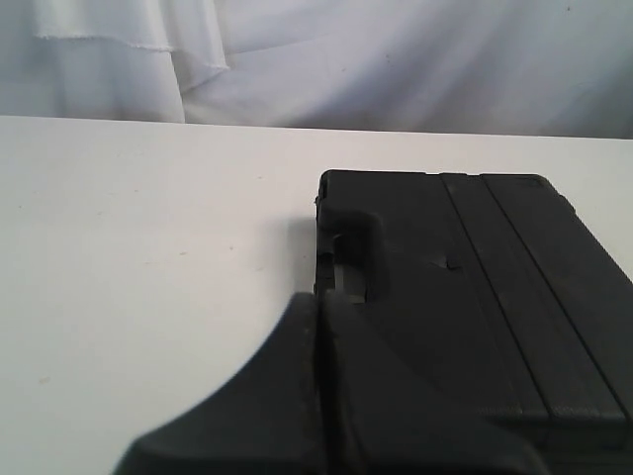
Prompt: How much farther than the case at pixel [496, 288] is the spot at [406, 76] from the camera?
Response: Depth difference is 520 mm.

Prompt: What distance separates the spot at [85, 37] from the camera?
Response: Depth: 794 mm.

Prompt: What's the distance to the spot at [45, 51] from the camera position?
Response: Roughly 809 mm.

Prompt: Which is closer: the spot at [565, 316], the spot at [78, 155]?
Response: It looks like the spot at [565, 316] is nearer.

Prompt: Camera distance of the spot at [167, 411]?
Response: I'd estimate 303 mm.

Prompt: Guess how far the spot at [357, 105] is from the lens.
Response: Approximately 869 mm.

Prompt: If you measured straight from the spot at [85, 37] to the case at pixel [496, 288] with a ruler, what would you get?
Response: Looks like 759 mm.

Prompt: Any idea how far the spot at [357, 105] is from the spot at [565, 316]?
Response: About 628 mm apart.

